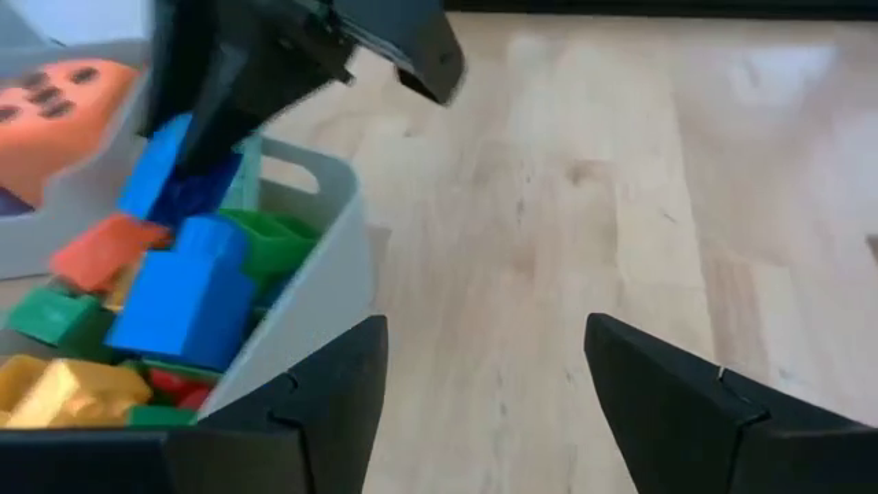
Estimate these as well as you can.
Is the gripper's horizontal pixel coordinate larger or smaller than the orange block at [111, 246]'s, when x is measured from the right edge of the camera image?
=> Smaller.
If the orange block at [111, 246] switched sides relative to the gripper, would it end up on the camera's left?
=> No.
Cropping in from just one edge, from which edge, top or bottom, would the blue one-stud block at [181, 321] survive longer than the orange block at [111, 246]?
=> Top.
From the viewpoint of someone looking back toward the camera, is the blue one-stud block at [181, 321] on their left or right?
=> Right.
